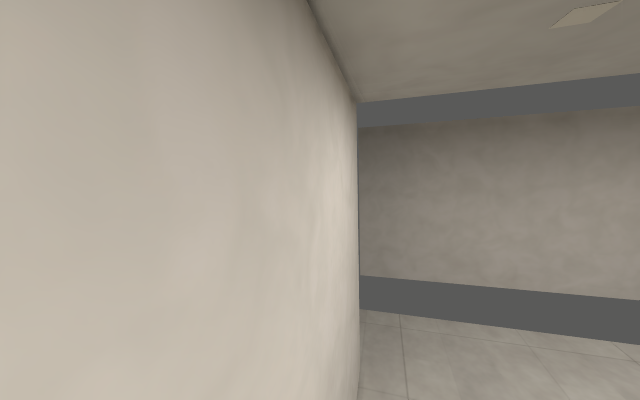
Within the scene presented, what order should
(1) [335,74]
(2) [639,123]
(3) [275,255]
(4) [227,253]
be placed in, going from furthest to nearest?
(2) [639,123]
(1) [335,74]
(3) [275,255]
(4) [227,253]

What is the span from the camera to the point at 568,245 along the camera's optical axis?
12.192ft

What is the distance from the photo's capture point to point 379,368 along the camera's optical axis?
2.626 metres

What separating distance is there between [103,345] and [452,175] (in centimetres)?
456.0

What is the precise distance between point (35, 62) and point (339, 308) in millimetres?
1439

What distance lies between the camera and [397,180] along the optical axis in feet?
13.877

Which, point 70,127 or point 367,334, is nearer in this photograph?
point 70,127

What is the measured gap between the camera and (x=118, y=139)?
0.219 m

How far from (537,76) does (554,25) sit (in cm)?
86.3

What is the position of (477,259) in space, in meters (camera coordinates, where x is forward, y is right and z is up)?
(4.109, 2.832, -1.070)

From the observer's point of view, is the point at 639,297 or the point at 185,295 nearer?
the point at 185,295

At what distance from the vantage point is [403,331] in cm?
316.7

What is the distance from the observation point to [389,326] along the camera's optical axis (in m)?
3.272

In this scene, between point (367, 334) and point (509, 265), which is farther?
point (509, 265)

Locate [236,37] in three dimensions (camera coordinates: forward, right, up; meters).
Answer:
(0.394, -0.144, 0.280)

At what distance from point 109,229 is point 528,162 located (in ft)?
16.336

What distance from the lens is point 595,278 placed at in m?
3.699

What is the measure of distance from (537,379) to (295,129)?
142.91 inches

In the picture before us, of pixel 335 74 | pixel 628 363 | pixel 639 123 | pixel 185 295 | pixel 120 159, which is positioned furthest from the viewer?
pixel 639 123

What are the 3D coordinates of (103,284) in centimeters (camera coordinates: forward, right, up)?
(20.7, -19.6, -7.7)

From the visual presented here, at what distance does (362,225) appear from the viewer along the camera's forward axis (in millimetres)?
4552

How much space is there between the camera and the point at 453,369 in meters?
2.575

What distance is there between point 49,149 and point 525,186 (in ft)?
16.511
